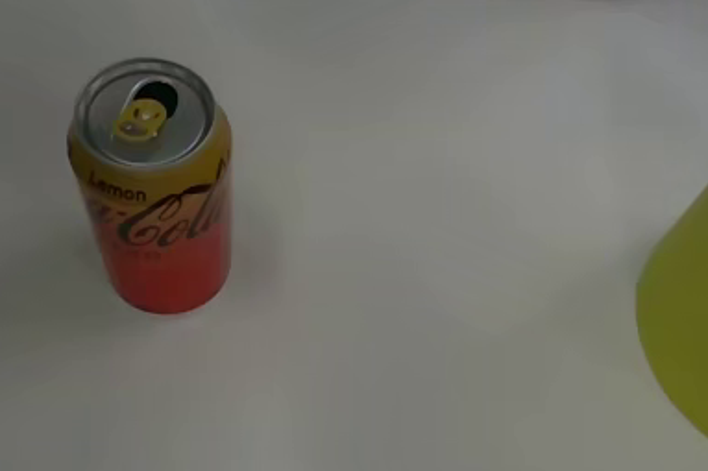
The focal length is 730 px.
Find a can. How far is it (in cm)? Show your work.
Pixel: (150, 163)
Endpoints: (80, 186), (230, 186)
Apparent span = 230 - 80 = 150 px
Actual span ~ 5.9 cm
Distance from the camera = focal length * actual span / apparent span = 730 * 5.9 / 150 = 28.7 cm
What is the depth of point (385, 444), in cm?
35.4
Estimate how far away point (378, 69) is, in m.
0.449
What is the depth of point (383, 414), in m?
0.360
